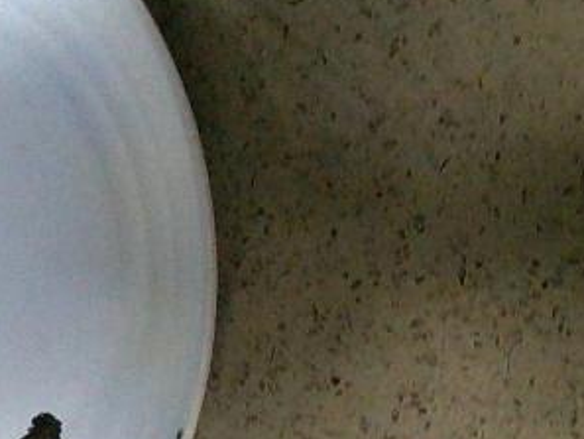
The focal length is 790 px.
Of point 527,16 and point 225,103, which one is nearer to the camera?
point 527,16

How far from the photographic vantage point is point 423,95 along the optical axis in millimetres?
180

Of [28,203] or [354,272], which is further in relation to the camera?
[28,203]

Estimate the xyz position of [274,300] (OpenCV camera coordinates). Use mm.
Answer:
(-4, 20, 188)

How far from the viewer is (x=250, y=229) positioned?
7.54 inches

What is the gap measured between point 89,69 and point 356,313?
0.294 feet

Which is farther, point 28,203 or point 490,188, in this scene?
point 28,203

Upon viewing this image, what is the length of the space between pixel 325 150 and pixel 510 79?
45mm

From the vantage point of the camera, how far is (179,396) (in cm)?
17.3

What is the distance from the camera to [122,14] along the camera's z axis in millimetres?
178

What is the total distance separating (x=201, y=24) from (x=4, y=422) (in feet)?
0.378

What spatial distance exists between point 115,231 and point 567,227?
10.8cm

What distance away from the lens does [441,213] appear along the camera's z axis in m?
0.177

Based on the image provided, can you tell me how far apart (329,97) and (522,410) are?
84 millimetres

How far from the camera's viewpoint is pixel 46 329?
202 millimetres

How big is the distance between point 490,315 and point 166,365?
0.076 meters

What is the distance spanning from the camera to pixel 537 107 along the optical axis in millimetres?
172

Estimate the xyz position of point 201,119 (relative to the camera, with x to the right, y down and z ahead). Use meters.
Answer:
(-0.022, -0.025, 0.197)

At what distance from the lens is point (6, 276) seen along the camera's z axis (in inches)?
8.12

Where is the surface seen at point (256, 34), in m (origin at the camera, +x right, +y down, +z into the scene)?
(-0.008, -0.044, 0.194)

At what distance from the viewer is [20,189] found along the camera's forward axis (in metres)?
0.206
